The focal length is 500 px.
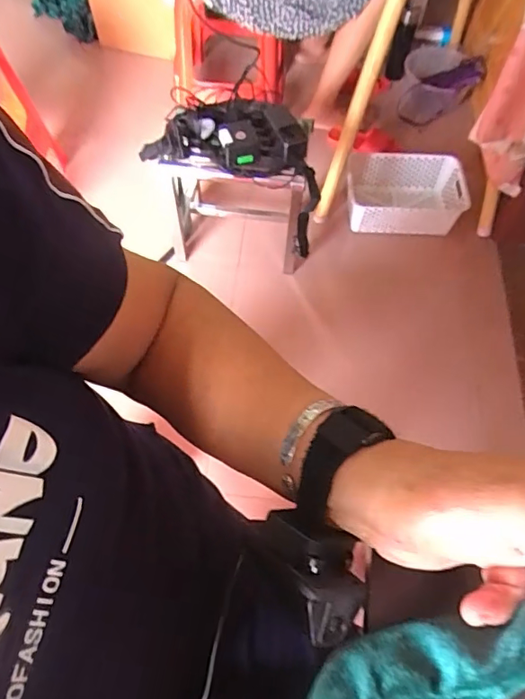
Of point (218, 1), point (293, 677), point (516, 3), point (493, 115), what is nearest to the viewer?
point (293, 677)

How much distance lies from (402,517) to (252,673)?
0.359m

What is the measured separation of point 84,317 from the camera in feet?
0.820

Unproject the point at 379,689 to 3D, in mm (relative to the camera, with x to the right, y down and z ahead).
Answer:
(56, 162, 238)

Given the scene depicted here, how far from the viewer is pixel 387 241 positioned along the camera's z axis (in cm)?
143.1

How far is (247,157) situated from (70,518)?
96.8 centimetres

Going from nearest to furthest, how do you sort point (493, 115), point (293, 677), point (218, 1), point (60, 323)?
point (60, 323)
point (293, 677)
point (493, 115)
point (218, 1)

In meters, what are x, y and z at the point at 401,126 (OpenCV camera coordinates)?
(0.475, -0.763, 1.707)

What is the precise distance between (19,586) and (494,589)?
0.207 metres

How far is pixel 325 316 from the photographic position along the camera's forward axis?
1442mm

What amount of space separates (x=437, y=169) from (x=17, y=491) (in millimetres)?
1514

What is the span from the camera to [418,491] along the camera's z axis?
19.8 cm

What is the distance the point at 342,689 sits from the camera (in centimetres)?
25.3

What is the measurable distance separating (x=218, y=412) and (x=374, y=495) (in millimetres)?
105

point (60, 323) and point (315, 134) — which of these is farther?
point (315, 134)

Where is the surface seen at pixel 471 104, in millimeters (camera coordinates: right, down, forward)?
(673, -789, 1609)

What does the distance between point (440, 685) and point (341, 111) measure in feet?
5.236

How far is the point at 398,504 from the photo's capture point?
0.667 ft

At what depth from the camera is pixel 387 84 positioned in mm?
1796

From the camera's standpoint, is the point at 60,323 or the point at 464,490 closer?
the point at 464,490

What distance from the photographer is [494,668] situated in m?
0.203

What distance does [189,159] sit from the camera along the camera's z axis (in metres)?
1.066
